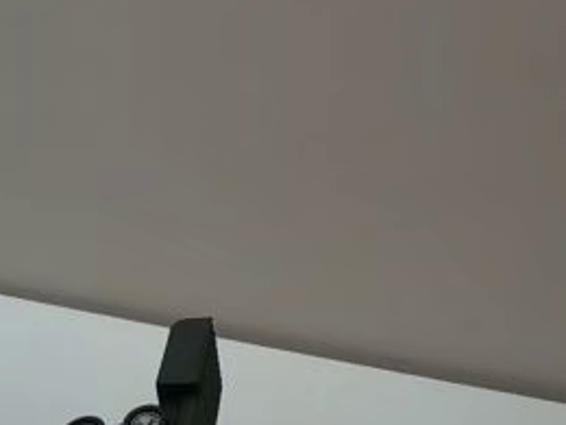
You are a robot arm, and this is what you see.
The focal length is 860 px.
Question: Depth of pixel <64, 9> from the viewer in mm? Roughly is fine.
Answer: From the lens, pixel <64, 9> is about 451 mm away.

Question: Which sits further from the lens, pixel <377, 120> or pixel <151, 184>?
Answer: From the camera's viewpoint, the farther of pixel <151, 184> and pixel <377, 120> is pixel <151, 184>.

Question: What's the depth of pixel <92, 42> in this frame in mm? Roughly is fine.
Answer: The distance between the lens and pixel <92, 42> is 455 mm.

